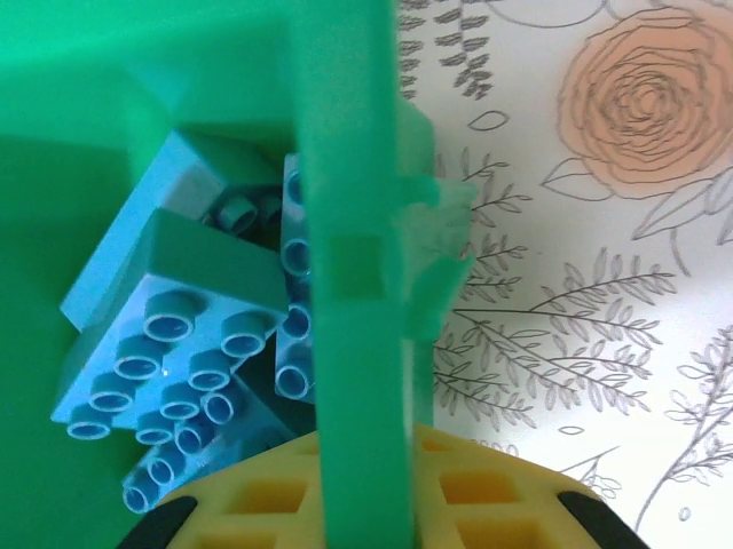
Q1. How far from the camera would you say point (9,400) is?
A1. 123 mm

Q2. Need depth of point (511,427) from the camera.
A2. 124 mm

Q3. Give me the depth of point (545,96).
A3. 107 mm

Q4. Quick one: point (531,379) or point (288,484), which is farther out from the camera?
A4. point (531,379)

Q5. Depth estimate for point (424,48), please.
A5. 113 mm

Q6. If you measured straight from point (511,427) to point (545,96) with a ruler, what would you get?
A6. 87 mm

